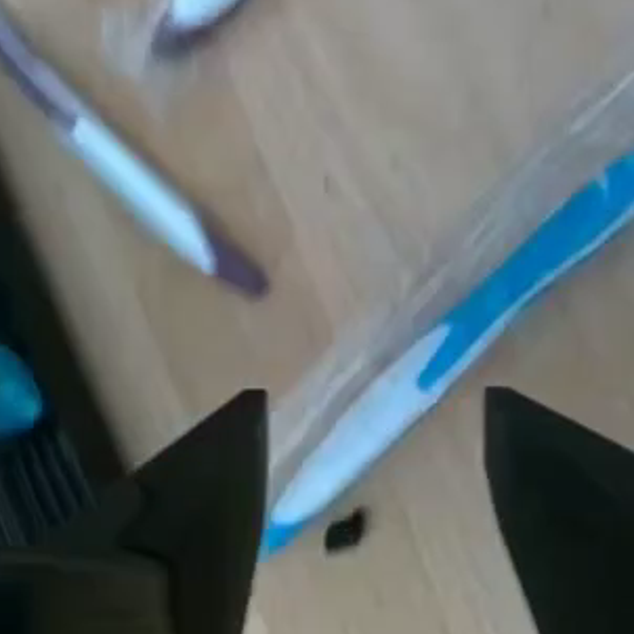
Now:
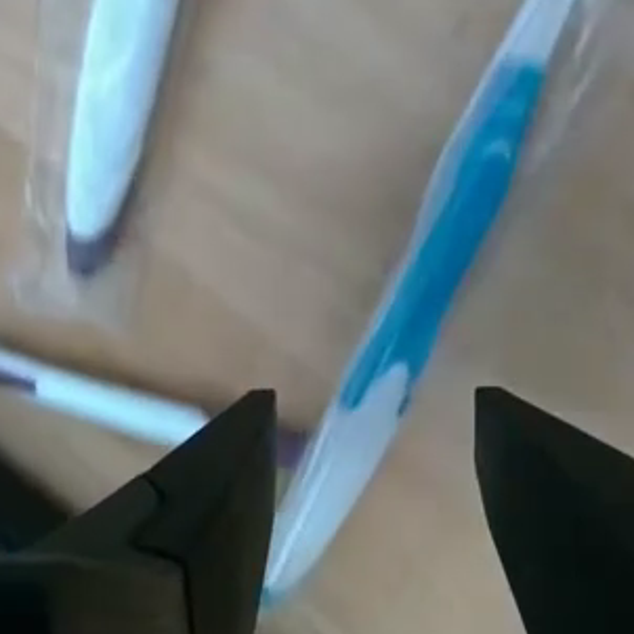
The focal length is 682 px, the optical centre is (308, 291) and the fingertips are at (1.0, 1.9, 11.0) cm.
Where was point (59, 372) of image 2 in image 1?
[100, 123]
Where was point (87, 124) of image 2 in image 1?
out of view
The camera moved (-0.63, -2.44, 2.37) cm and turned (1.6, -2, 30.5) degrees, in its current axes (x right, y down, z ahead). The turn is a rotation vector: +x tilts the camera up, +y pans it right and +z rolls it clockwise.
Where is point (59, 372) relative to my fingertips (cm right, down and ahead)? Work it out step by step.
Same point in image 1: (100, 123)
Lens distortion: small
With the camera's turn undone = (100, 123) rotated by (-1.6, 2, -30.5) degrees = (75, 264)
Parallax in y = 264 − 372 = -108 px
Pixels from centre = 264 − 291 = -27 px
Depth = (focal length × move down − pixels from centre × move ahead) ÷ parallax = (682 × (-2.44) − (-27) × 2.37) ÷ (-108) = (-1664.08 − (-63.99)) ÷ (-108) = -1600.09 ÷ (-108) = 14.8 cm
Right of the camera = (x − centre x) × depth ÷ focal length = (59 − 308) × 14.8 ÷ 682 = -5.4 cm
Down from the camera = (y − centre y) × depth ÷ focal length = (372 − 291) × 14.8 ÷ 682 = 1.8 cm
From the fingertips = (right, down, depth) − fingertips = (-5.4, 1.8, 14.8) − (1.0, 1.9, 11.0) = (-6.4, -0.1, 3.8) cm
Is that point where the fingertips would close? no
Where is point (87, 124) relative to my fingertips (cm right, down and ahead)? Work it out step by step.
Same point in image 1: out of view, so can't triangulate
Depth ≈ 12.2 cm
Right of the camera = (x − centre x) × depth ÷ focal length = (87 − 308) × 12.2 ÷ 682 = -4.0 cm
Down from the camera = (y − centre y) × depth ÷ focal length = (124 − 291) × 12.2 ÷ 682 = -3.0 cm
From the fingertips = (right, down, depth) − fingertips = (-4.0, -3.0, 12.2) − (1.0, 1.9, 11.0) = (-5.0, -4.9, 1.2) cm
Is that point where the fingertips would close? no
